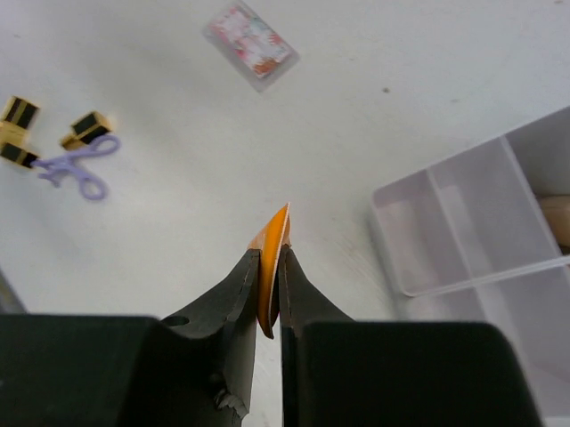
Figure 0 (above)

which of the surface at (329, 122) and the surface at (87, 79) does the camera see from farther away It's the surface at (87, 79).
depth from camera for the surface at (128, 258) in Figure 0 0.405 metres from the camera.
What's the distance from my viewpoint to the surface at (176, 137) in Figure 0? It's 0.424 metres away.
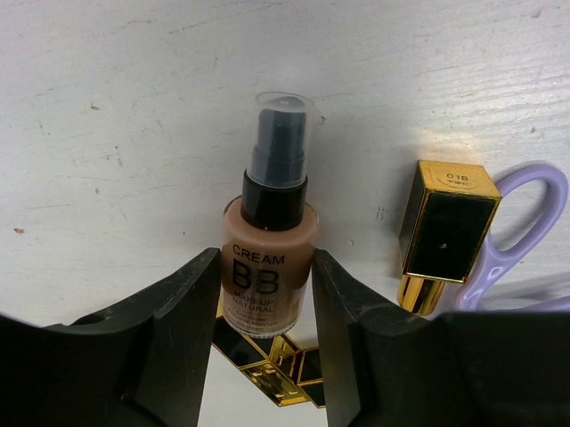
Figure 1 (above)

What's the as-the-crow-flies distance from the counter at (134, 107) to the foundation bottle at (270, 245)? 0.081 metres
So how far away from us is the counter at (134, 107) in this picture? It's about 0.141 metres away.
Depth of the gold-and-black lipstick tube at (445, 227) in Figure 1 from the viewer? I'd estimate 0.115 metres.
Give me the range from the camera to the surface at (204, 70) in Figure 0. Its depth is about 0.436 metres.
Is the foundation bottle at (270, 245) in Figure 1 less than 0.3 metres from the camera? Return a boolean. true
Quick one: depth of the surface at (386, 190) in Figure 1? Roughly 0.136 metres.
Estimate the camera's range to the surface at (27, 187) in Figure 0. 0.448 metres.
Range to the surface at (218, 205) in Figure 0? It's roughly 0.398 metres from the lens.
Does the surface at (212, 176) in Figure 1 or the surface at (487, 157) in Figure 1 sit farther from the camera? Probably the surface at (212, 176) in Figure 1.
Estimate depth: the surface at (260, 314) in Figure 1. Somewhere near 0.135 metres.
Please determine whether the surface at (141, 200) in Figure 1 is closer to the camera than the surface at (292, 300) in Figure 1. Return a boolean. false
